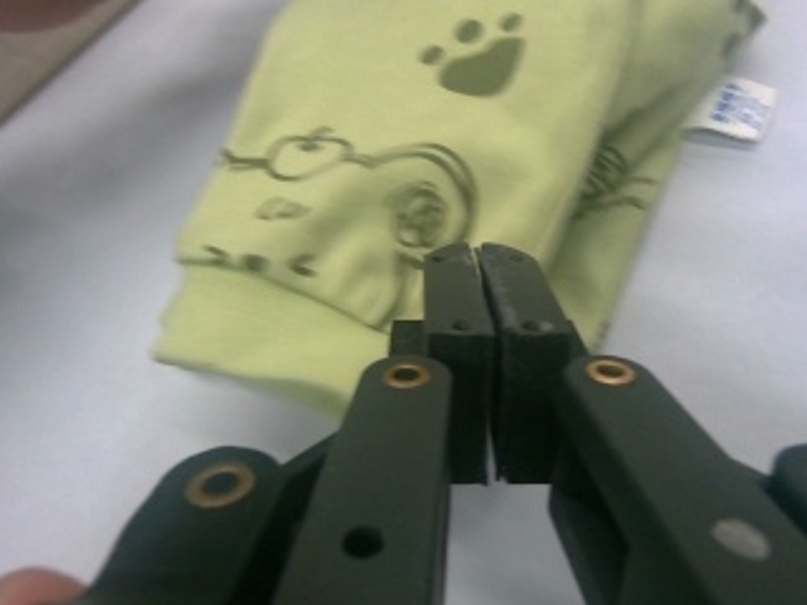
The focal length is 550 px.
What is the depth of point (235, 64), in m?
0.247
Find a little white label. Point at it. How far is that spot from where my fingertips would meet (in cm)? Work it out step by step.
Where the fingertips would meet: pixel (478, 334), depth ≈ 11.2 cm
Little white label: pixel (735, 107), depth ≈ 15.4 cm
Ahead = object depth − fingertip depth = 15.4 − 11.2 = 4.2 cm
Right of the fingertips ≈ 7.6 cm
Down from the fingertips ≈ -6.2 cm
Straight-line distance = √(ahead² + right² + down²) = √(4.2² + 7.6² + (-6.2)²) = 10.7 cm
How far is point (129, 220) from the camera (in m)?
0.203
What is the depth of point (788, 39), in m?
0.163
